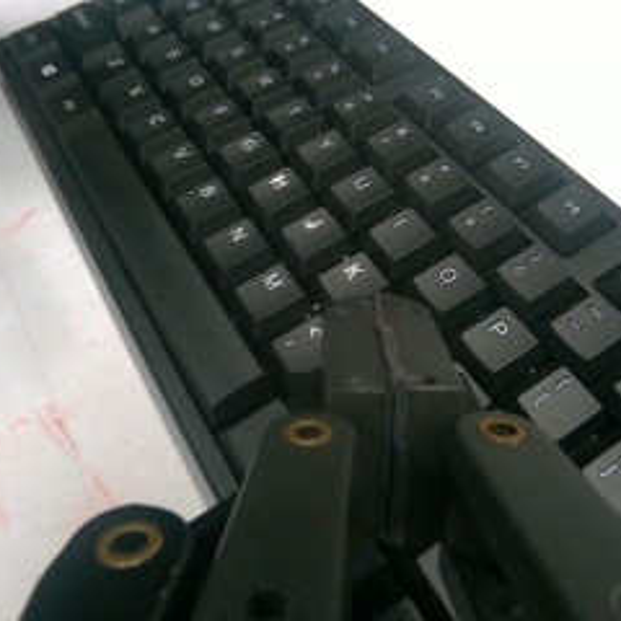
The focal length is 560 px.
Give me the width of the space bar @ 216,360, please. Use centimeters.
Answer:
1.6
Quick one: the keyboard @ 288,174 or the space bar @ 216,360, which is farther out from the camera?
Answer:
keyboard
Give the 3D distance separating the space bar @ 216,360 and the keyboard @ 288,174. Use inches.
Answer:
2.4
